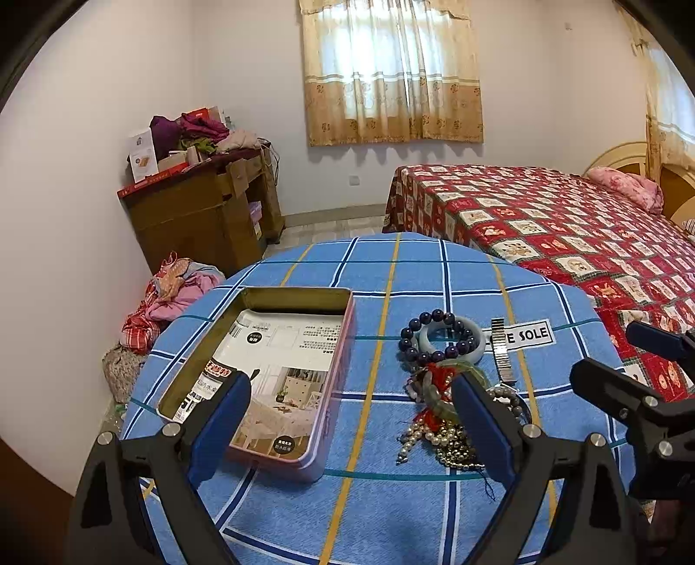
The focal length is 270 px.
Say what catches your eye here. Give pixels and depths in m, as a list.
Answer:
- tin (281, 375): 0.261 m

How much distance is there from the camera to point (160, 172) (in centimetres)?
88.5

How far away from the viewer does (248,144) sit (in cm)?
132.3

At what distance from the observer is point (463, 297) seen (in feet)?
1.06

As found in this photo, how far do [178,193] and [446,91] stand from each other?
2074mm

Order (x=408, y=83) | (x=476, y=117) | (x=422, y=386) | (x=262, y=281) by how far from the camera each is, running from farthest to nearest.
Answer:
(x=476, y=117) > (x=408, y=83) > (x=262, y=281) > (x=422, y=386)

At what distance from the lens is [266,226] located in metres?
1.95

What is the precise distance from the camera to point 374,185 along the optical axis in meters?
2.16

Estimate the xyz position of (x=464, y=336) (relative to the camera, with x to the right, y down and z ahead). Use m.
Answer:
(0.122, 0.040, 0.269)

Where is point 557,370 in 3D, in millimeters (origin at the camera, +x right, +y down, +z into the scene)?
(212, 73, 206)

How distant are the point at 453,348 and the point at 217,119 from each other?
2.06 meters

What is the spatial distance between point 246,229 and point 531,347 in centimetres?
139.0

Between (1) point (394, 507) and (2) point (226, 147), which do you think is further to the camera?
(2) point (226, 147)

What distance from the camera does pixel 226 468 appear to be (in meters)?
0.17

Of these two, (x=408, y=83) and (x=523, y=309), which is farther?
(x=408, y=83)

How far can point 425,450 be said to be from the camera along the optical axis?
7.21 inches

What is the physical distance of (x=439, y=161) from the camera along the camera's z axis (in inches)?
80.20

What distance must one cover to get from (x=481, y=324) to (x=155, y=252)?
1476mm
